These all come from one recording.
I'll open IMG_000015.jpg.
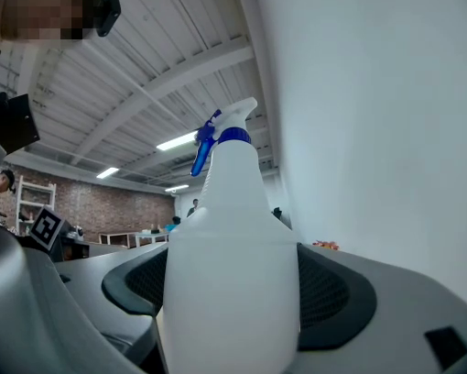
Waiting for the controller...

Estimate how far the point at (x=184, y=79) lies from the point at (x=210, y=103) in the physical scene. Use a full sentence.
Measured point to point, the point at (x=210, y=103) and the point at (x=184, y=79) are 1.06 meters apart.
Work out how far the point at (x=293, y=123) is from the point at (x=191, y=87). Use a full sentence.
Taking depth into account, the point at (x=293, y=123) and the point at (x=191, y=87) are 2.00 meters apart.
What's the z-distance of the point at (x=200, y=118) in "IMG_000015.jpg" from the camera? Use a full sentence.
Seen from the camera, the point at (x=200, y=118) in "IMG_000015.jpg" lies at a depth of 3.07 meters.
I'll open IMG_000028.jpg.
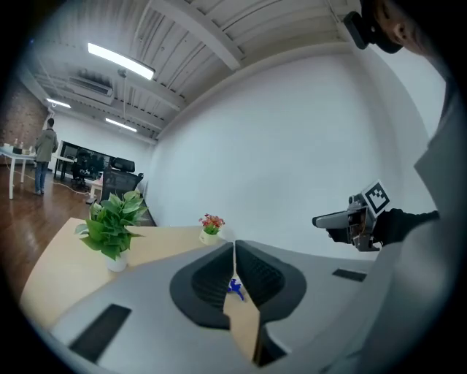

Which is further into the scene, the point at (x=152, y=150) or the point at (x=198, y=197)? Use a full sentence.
Between the point at (x=152, y=150) and the point at (x=198, y=197), the object deeper in the scene is the point at (x=152, y=150).
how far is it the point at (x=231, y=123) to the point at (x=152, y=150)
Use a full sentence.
A straight line from the point at (x=231, y=123) to the point at (x=152, y=150) would be 6.53 meters long.
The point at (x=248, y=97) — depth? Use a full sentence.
The depth of the point at (x=248, y=97) is 1.14 meters.
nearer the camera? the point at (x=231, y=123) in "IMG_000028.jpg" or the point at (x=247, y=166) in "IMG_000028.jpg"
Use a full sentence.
Between the point at (x=247, y=166) in "IMG_000028.jpg" and the point at (x=231, y=123) in "IMG_000028.jpg", the nearer to the camera turns out to be the point at (x=247, y=166) in "IMG_000028.jpg".
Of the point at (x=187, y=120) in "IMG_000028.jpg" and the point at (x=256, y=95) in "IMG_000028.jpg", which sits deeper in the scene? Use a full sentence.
Depth comparison of the point at (x=187, y=120) in "IMG_000028.jpg" and the point at (x=256, y=95) in "IMG_000028.jpg": the farther is the point at (x=187, y=120) in "IMG_000028.jpg".
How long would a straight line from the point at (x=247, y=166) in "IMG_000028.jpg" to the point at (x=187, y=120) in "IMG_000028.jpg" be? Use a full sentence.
In the real scene, the point at (x=247, y=166) in "IMG_000028.jpg" and the point at (x=187, y=120) in "IMG_000028.jpg" are separated by 2.47 meters, point to point.
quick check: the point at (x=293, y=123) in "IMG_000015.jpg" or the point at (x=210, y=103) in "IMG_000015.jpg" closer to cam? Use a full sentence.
Of the point at (x=293, y=123) in "IMG_000015.jpg" and the point at (x=210, y=103) in "IMG_000015.jpg", the shallower in depth is the point at (x=293, y=123) in "IMG_000015.jpg".
